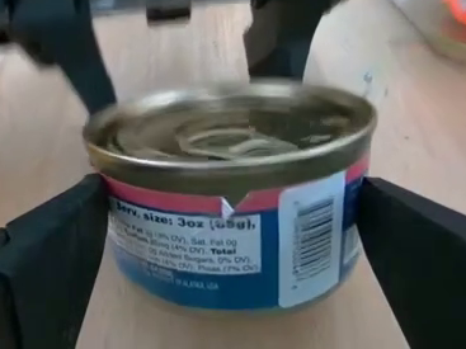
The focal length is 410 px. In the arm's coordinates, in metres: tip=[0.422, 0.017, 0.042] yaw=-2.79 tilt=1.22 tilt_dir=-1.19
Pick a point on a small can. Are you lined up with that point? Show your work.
Small can: at (233, 193)
Going straight down, the gripper lands at: (230, 284)
Error right in the picture ≈ -0.001 m
Error up in the picture ≈ -0.014 m, ignoring height (the point only appears above the landing spot because of the viewpoint)
Picture right, in the arm's axes = (cos(yaw), sin(yaw)) = (cos(-2.79), sin(-2.79)) = (-0.939, -0.344)
Picture up, in the arm's axes = (-sin(yaw), cos(yaw)) = (0.344, -0.939)
Move = error right · picture right + error up · picture up = -0.001 · (-0.939, -0.344) + (-0.014) · (0.344, -0.939) = (-0.004, 0.013) m
New position = tip + move = (0.422, 0.017) + (-0.004, 0.013) = (0.418, 0.030) m
Length of the move = √((-0.004)² + 0.013²) = 0.014 m
Lined up (within 0.02 m)? 0.014 < 0.02, so yes
